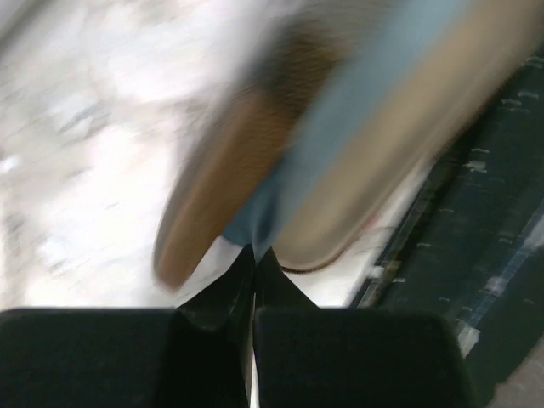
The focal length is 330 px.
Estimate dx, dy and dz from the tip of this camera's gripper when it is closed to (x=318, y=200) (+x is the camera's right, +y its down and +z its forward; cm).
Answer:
(2.8, -2.3, 1.2)

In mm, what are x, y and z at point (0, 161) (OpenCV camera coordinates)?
(-113, -19, 136)

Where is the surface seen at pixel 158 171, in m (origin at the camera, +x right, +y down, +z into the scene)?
(-0.051, -0.016, 0.147)

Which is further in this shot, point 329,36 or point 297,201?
point 297,201

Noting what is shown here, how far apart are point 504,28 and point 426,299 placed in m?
0.145

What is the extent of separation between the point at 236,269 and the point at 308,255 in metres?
0.073

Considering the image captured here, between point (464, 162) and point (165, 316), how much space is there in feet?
0.579

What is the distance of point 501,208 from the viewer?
0.181 m

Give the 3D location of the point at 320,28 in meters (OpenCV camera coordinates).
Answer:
(0.018, -0.070, 0.129)

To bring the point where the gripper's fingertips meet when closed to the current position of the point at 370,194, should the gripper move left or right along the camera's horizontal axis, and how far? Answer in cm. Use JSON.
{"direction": "right", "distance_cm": 5.4}

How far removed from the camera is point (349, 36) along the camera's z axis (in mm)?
131

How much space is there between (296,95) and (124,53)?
6.8 centimetres

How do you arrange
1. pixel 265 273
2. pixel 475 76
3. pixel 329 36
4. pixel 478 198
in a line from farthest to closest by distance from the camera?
pixel 478 198 > pixel 475 76 > pixel 329 36 > pixel 265 273

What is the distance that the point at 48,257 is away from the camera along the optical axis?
6.10 inches

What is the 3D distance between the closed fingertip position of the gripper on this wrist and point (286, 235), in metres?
0.023

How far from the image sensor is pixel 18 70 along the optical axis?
0.408 feet

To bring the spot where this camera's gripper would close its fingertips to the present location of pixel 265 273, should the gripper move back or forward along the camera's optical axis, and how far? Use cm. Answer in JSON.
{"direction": "back", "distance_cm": 4.5}

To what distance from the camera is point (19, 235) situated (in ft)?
0.488

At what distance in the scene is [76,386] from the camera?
0.094 feet

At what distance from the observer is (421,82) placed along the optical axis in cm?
14.6

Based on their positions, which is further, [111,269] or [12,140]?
[111,269]

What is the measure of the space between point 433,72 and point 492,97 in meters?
0.037

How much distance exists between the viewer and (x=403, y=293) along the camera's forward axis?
0.643 feet

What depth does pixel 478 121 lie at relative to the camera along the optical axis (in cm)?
16.1

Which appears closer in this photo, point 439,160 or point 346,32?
point 346,32

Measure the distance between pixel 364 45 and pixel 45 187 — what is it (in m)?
0.147

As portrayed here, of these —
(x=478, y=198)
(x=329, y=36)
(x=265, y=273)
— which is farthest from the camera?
(x=478, y=198)
